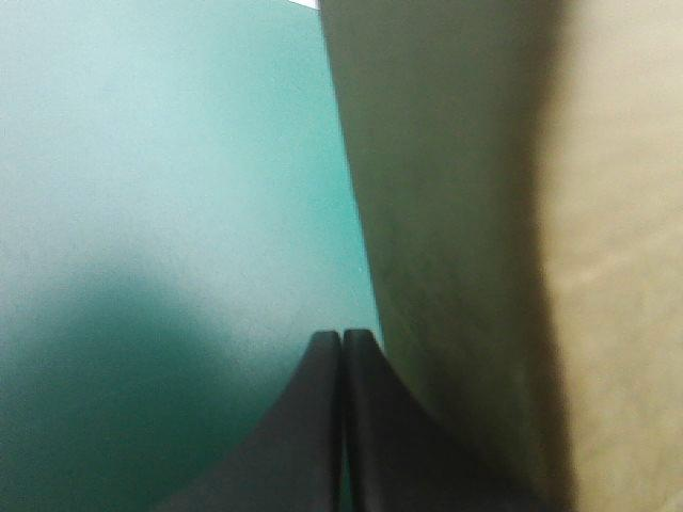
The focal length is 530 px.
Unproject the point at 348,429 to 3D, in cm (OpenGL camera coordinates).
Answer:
(0.2, -3.9, -10.3)

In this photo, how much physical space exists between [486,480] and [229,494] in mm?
30

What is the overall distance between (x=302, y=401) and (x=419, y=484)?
0.03 metres

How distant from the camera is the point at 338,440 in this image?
101 mm

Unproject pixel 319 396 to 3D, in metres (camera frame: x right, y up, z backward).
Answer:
(-0.003, -0.028, -0.087)

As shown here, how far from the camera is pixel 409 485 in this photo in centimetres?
6.3

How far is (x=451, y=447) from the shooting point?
7.2 centimetres

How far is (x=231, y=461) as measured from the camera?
0.07 m

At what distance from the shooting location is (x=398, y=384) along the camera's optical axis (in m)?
0.09

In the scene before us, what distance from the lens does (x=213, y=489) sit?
0.208 ft

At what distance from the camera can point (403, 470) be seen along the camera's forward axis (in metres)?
0.07

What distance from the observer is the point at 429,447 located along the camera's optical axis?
72 mm

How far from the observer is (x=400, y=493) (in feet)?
0.20

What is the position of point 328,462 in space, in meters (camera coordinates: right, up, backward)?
(-0.001, -0.031, -0.071)
